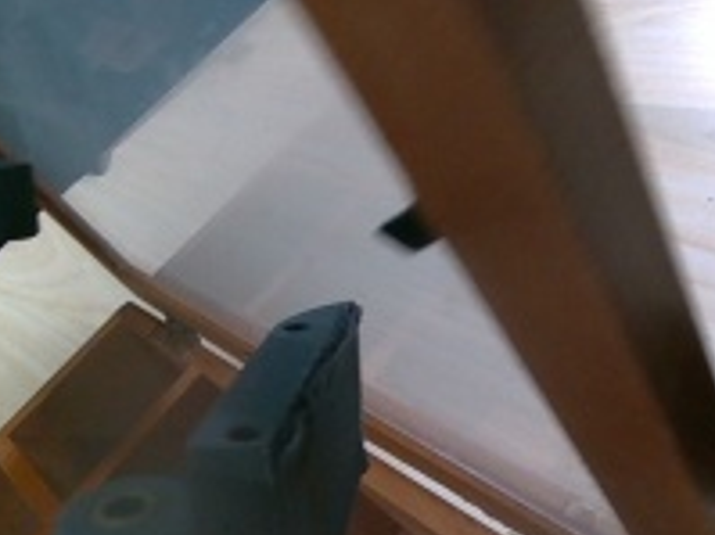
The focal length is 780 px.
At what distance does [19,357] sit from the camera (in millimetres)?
444

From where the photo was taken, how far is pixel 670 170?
11.11 inches

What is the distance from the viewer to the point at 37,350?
0.439 m

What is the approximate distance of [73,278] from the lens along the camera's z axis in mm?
474

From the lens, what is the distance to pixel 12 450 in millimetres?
281

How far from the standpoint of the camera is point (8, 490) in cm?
29.0

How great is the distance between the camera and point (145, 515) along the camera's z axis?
69 millimetres

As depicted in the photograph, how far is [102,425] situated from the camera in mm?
295

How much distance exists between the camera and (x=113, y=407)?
298mm
